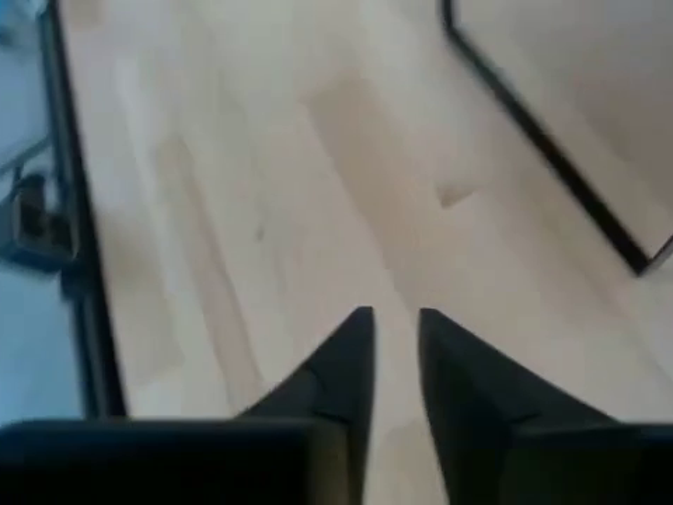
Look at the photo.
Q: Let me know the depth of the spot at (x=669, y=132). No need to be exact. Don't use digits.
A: nine inches
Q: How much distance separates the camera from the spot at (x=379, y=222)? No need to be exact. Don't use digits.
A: eleven inches
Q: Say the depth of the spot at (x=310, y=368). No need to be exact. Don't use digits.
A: three inches
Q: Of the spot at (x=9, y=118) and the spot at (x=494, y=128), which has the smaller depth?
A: the spot at (x=494, y=128)
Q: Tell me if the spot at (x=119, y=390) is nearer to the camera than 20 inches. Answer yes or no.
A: yes
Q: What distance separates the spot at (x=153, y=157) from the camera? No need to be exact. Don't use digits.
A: fourteen inches
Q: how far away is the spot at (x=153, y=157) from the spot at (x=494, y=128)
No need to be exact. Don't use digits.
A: ten inches
